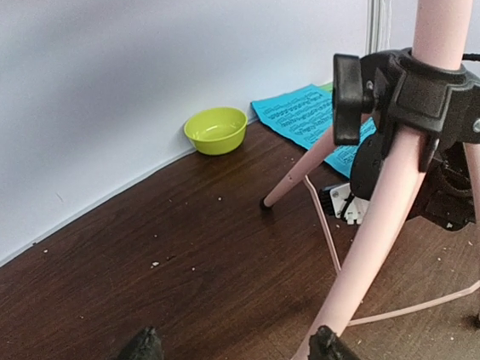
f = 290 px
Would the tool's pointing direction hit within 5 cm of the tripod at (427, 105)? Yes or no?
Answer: no
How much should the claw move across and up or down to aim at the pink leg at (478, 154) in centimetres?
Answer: right: 10.8; up: 6.4
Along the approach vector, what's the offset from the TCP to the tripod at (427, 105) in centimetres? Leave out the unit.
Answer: 1.1
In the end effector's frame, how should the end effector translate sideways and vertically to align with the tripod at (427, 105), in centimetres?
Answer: right: 5.7; up: 8.2
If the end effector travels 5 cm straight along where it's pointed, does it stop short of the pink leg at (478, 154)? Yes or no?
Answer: no
